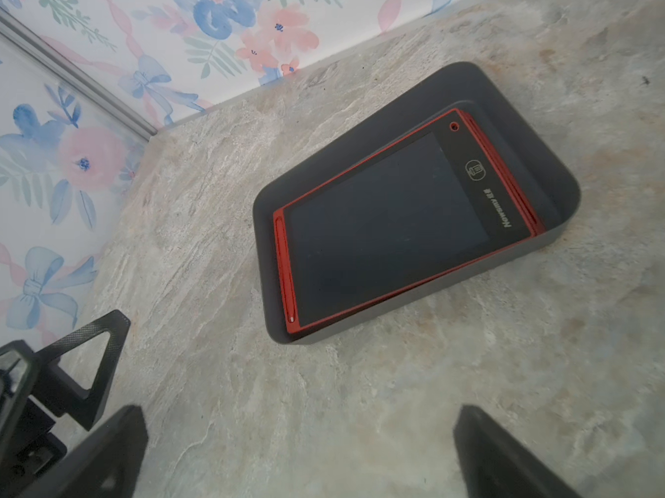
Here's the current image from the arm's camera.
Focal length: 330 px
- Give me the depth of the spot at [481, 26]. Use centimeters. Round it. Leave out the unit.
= 40
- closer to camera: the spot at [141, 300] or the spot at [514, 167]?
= spot at [514, 167]
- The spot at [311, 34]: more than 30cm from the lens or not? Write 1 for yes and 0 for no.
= 1
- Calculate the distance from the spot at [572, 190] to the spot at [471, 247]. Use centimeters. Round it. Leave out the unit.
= 8
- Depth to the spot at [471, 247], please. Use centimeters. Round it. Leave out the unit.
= 30
